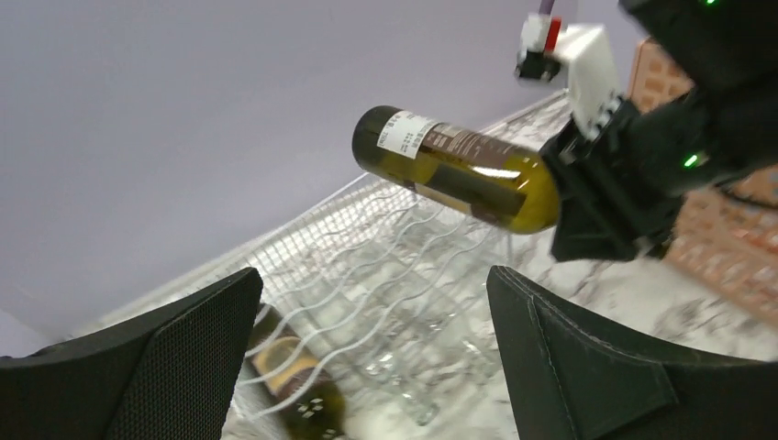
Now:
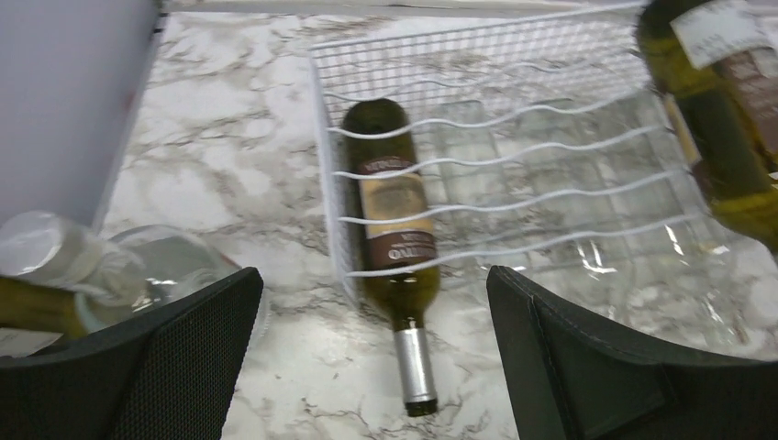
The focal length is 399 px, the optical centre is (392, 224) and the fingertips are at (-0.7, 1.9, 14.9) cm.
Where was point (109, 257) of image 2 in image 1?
out of view
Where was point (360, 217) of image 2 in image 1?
[257, 377]
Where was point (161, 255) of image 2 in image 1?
out of view
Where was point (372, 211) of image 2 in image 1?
[265, 370]
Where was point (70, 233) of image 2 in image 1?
out of view
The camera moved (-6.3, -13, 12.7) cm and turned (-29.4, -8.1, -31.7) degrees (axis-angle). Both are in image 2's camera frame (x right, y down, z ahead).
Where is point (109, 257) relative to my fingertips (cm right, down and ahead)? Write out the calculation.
In image 1: out of view, so can't triangulate
Depth by eye ≈ 21.6 cm
Right of the camera ≈ -15.5 cm
Down from the camera ≈ 1.8 cm
From the fingertips = (right, down, depth) - fingertips = (-15.5, 1.8, 21.6) - (-0.7, 1.9, 14.9) = (-14.8, -0.1, 6.7) cm
Between the fingers? no
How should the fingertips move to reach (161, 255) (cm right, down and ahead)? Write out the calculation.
In image 1: out of view, so can't triangulate
Depth by eye ≈ 26.2 cm
Right of the camera ≈ -15.4 cm
Down from the camera ≈ 2.0 cm
From the fingertips = (right, down, depth) - fingertips = (-15.4, 2.0, 26.2) - (-0.7, 1.9, 14.9) = (-14.7, 0.1, 11.3) cm
Between the fingers? no
